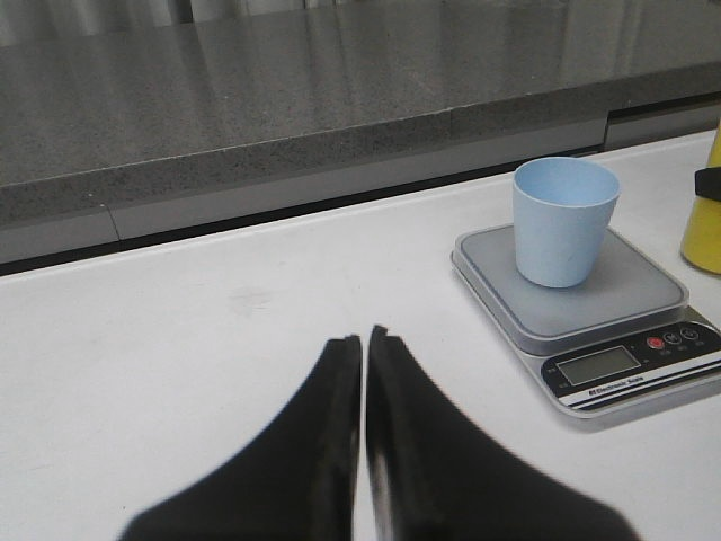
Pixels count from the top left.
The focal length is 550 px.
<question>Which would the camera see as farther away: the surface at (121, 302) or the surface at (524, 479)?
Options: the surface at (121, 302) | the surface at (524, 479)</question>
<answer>the surface at (121, 302)</answer>
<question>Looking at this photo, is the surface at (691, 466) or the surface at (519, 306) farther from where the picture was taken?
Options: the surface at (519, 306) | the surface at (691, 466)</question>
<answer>the surface at (519, 306)</answer>
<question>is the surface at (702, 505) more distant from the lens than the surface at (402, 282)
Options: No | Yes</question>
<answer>No</answer>
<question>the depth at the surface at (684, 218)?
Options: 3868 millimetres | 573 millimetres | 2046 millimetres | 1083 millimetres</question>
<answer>573 millimetres</answer>
